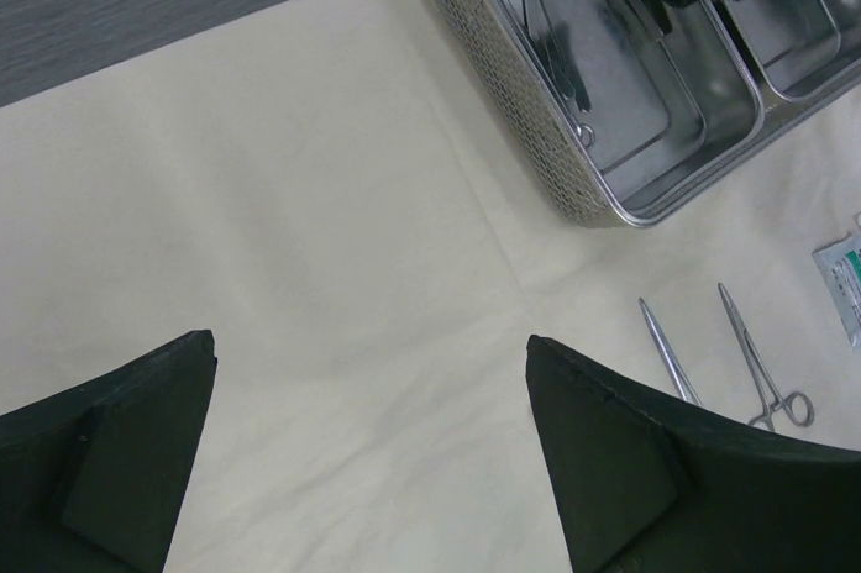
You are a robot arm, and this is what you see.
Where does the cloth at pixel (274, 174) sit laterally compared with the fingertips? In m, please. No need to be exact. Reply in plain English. The horizontal offset in the image from the tool tip to the cloth at pixel (274, 174) is 0.07 m to the left.
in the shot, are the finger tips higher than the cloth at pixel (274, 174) No.
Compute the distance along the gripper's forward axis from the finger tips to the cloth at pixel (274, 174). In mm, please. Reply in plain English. Along where the gripper points, the separation between its tips and the cloth at pixel (274, 174) is 200 mm.
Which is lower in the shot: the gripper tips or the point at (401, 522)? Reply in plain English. In the shot, the point at (401, 522) appears lower than the gripper tips.
